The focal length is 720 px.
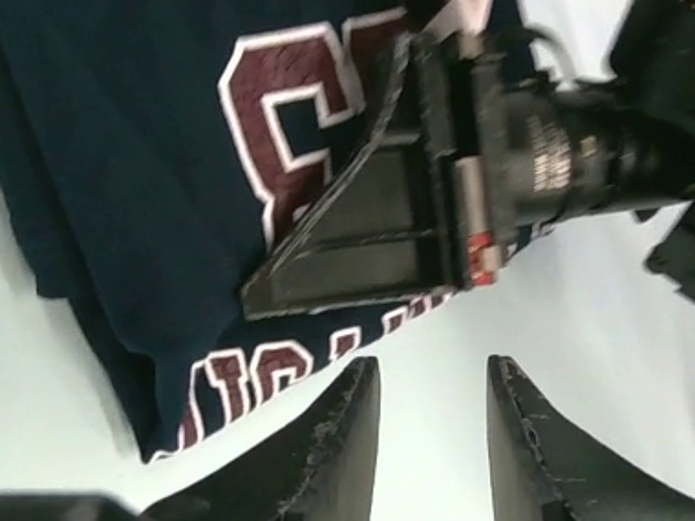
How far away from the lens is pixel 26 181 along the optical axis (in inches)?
9.41

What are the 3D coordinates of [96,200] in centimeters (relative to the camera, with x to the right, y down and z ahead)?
(-7.8, -1.9, 23.8)

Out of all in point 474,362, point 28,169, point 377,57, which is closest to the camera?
point 28,169

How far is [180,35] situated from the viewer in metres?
0.26

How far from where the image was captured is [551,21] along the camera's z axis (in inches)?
16.77

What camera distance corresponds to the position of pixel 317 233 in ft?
0.90

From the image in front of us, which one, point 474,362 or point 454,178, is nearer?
point 454,178

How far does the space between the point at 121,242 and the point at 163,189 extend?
0.02 m

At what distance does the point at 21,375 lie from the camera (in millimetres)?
247

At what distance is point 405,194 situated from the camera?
278mm

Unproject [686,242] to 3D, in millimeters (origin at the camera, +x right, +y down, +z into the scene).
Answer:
(145, -8, 294)

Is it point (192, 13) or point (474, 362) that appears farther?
point (474, 362)

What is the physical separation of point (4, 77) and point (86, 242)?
0.06 meters

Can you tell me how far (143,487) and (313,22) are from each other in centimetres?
18.6

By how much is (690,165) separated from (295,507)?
0.28 meters

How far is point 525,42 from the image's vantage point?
0.37m

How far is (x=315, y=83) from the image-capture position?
0.29 meters

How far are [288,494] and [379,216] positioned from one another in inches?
7.96

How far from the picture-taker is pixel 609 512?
7.0 cm

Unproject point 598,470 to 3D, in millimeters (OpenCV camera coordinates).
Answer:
(31, 26, 85)

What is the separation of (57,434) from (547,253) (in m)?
0.27

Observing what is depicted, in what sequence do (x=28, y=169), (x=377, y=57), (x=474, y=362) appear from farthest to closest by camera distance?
(x=474, y=362), (x=377, y=57), (x=28, y=169)
